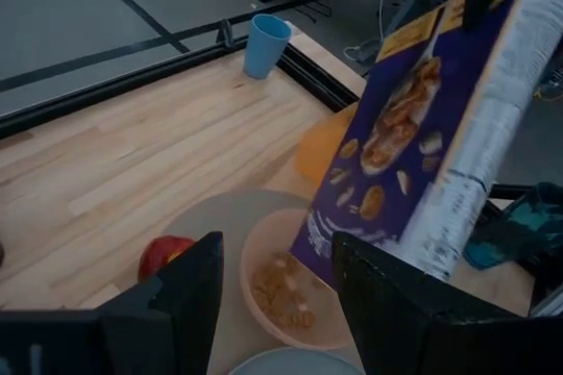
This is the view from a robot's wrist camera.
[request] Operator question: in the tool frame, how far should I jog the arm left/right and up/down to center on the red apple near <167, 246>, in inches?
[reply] 3.8 left and 4.6 down
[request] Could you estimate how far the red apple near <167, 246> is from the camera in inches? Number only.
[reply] 13.7
